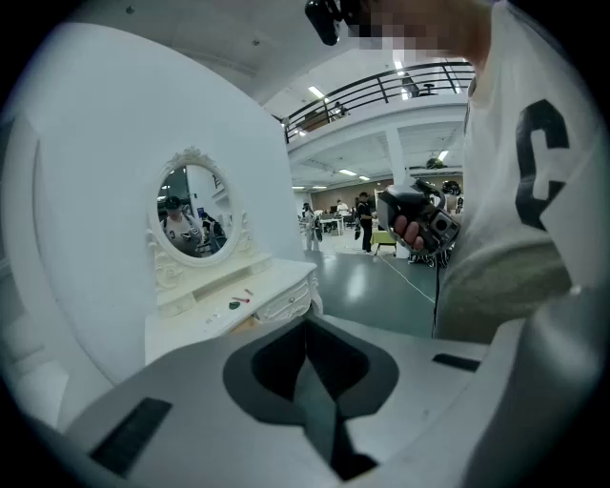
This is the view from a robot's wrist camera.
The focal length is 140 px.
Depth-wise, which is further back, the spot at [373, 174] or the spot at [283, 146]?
spot at [373, 174]

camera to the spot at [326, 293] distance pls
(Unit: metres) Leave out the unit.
1.92

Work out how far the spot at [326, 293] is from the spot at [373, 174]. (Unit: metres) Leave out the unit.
5.58

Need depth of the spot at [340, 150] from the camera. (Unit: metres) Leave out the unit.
3.38

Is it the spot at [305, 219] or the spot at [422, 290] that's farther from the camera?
spot at [305, 219]

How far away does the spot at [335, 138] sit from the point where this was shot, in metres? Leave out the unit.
2.57

